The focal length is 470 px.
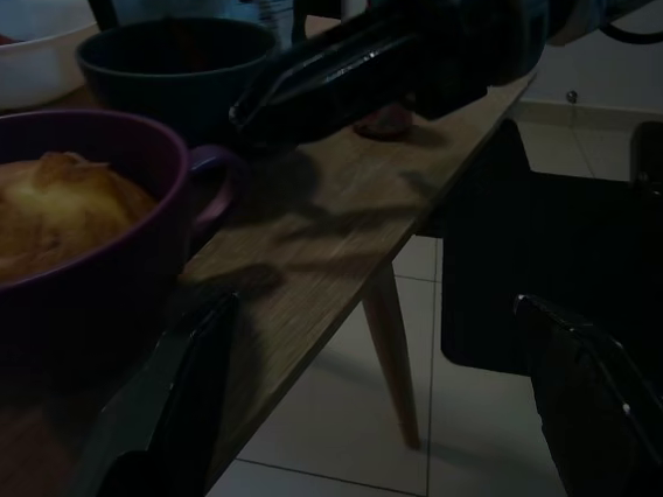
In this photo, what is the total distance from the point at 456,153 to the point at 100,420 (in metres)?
0.26

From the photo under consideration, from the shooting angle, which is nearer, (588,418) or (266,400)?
(588,418)

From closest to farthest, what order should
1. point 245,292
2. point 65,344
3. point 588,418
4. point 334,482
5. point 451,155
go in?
point 588,418 → point 65,344 → point 245,292 → point 451,155 → point 334,482

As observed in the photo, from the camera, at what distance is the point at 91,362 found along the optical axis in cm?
14.6

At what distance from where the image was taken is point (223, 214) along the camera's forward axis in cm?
18.5

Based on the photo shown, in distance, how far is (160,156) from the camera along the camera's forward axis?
0.16 meters

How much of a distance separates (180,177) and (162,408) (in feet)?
0.30

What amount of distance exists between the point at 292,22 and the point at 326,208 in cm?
15.6

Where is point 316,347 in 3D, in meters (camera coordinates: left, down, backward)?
(0.005, 0.038, -0.179)

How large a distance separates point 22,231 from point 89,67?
100 mm

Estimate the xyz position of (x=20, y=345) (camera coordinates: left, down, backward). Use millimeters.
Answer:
(81, 26, -123)

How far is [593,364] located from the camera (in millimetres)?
75

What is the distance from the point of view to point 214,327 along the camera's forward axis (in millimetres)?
86

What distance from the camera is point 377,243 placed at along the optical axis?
22.1cm

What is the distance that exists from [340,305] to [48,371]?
10.3 cm

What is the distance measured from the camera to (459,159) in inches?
11.19

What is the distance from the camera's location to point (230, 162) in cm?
17.3

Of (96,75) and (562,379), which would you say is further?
(96,75)

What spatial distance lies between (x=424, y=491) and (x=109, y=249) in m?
0.88

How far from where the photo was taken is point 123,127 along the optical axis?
170 mm

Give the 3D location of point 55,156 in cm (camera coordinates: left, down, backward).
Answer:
(9.1, -3.0, -15.7)

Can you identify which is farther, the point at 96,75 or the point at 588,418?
the point at 96,75

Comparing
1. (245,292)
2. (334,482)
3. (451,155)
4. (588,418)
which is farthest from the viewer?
(334,482)
